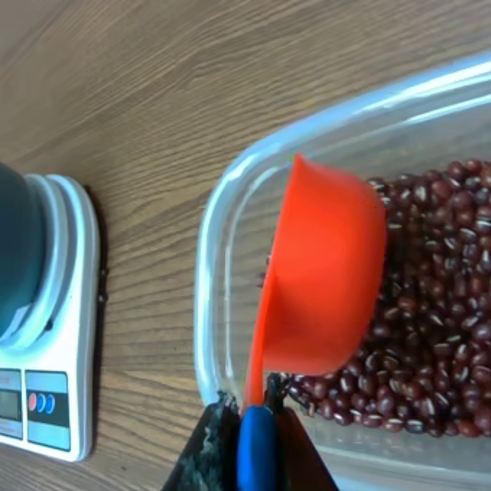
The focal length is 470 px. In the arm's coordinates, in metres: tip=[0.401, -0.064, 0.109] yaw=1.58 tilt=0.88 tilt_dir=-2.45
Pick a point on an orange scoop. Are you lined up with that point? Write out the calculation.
Orange scoop: at (331, 233)
Where the gripper would land if it went straight down: (410, 402)
Gap right in the image ≈ 0.006 m (as if seen from straight overhead; perspective puts the point's pixel left of the landing spot)
Gap up in the image ≈ 0.044 m
Image right, in the arm's axes = (cos(yaw), sin(yaw)) = (cos(1.58), sin(1.58)) = (-0.009, 1.000)
Image up, in the arm's axes = (-sin(yaw), cos(yaw)) = (-1.000, -0.009)
Move = gap right × image right + gap up × image up = 0.006 × (-0.009, 1.000) + 0.044 × (-1.000, -0.009) = (-0.044, 0.006) m
Goal = tip + move = (0.401, -0.064) + (-0.044, 0.006) = (0.357, -0.058) m
Distance to move = √((-0.044)² + 0.006²) = 0.044 m
Lined up (within 0.02 m)? 0.044 ≥ 0.02, so no
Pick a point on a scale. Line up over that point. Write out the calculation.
Scale: at (39, 358)
Where the gripper would land if it went straight down: (410, 402)
Gap right in the image ≈ -0.296 m
Gap up in the image ≈ 0.013 m
Image right, in the arm's axes = (cos(yaw), sin(yaw)) = (cos(1.58), sin(1.58)) = (-0.009, 1.000)
Image up, in the arm's axes = (-sin(yaw), cos(yaw)) = (-1.000, -0.009)
Move = gap right × image right + gap up × image up = -0.296 × (-0.009, 1.000) + 0.013 × (-1.000, -0.009) = (-0.010, -0.296) m
Goal = tip + move = (0.401, -0.064) + (-0.010, -0.296) = (0.391, -0.360) m
Distance to move = √((-0.010)² + (-0.296)²) = 0.296 m
Lined up before moving (within 0.02 m)? 0.296 ≥ 0.02, so no
